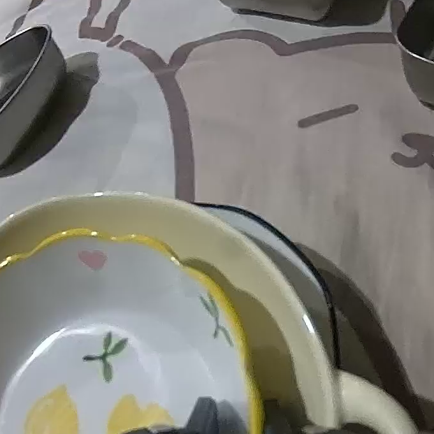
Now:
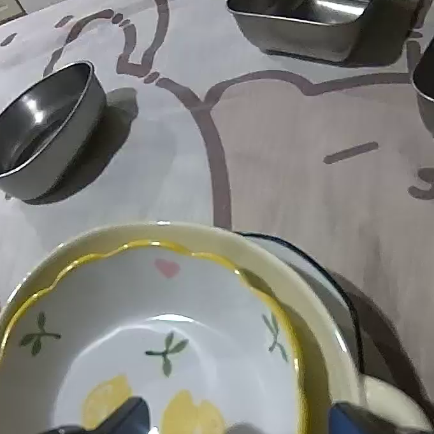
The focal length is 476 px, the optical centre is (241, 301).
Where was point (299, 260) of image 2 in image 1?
[266, 235]
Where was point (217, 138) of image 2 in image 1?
[181, 102]
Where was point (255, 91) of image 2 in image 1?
[224, 52]
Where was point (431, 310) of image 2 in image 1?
[416, 291]
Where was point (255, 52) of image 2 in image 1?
[225, 12]
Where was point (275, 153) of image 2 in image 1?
[244, 117]
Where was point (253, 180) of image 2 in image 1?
[220, 146]
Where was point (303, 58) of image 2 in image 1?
[276, 17]
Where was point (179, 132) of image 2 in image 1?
[141, 97]
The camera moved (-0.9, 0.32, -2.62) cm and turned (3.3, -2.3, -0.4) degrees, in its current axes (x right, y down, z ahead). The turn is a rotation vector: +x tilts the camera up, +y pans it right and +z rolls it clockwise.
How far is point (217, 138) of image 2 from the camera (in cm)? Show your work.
In image 1: (181, 102)
Lens distortion: too large to triangulate
Depth: about 31.3 cm
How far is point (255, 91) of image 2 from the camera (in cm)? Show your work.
In image 1: (224, 52)
Lens distortion: too large to triangulate
Depth: about 32.4 cm
